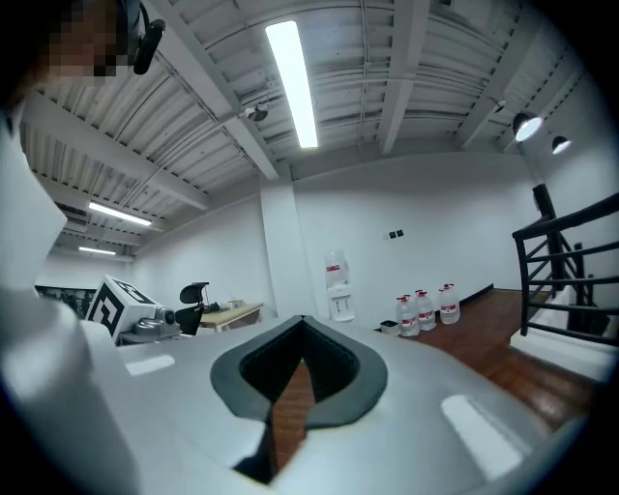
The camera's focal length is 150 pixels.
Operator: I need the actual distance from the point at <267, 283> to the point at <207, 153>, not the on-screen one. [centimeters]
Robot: ~218 centimeters
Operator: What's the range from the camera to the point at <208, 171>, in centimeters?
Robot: ~203 centimeters
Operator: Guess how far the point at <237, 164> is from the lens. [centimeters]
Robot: ~211 centimeters
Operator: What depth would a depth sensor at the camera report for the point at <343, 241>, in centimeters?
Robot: ~208 centimeters
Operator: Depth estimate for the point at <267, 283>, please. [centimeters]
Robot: ~219 centimeters
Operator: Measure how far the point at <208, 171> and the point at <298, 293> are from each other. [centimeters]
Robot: ~241 centimeters
